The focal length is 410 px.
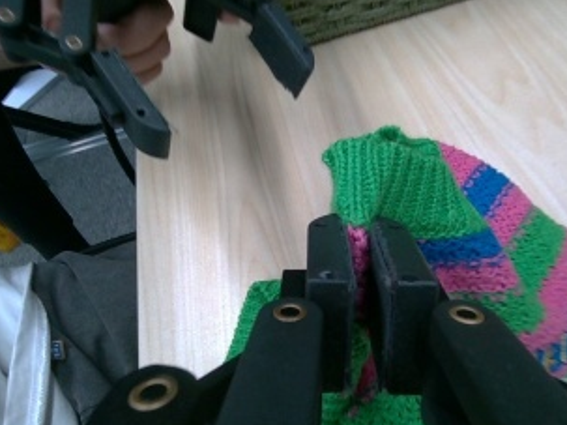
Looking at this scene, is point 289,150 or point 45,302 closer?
point 289,150

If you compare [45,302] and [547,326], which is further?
[45,302]

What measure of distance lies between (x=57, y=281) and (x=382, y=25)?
34.3 centimetres

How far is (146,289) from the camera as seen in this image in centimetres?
23.3

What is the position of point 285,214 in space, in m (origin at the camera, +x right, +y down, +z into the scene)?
(0.002, 0.001, 0.237)

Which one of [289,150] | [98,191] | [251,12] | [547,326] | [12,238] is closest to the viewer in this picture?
[547,326]

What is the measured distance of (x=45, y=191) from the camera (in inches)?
18.30

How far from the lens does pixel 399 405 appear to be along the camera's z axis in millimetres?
121

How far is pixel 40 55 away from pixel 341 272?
150 millimetres

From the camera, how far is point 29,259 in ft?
3.45

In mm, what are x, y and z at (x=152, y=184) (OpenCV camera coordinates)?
(-85, -18, 274)

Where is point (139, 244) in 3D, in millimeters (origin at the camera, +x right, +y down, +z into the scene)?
(-86, 19, 250)

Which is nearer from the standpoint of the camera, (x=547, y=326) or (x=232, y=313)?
(x=547, y=326)

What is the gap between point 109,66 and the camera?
15.7cm

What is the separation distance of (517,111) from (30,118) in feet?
4.52

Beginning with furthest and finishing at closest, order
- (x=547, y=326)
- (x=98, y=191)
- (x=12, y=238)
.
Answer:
(x=98, y=191) → (x=12, y=238) → (x=547, y=326)

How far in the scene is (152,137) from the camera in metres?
0.16

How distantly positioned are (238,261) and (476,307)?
0.17 m

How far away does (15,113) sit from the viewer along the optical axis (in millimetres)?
1253

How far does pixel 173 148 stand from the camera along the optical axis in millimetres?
287

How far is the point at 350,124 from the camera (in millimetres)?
261

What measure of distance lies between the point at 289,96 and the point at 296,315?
9.43 inches

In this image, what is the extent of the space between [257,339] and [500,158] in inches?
8.24
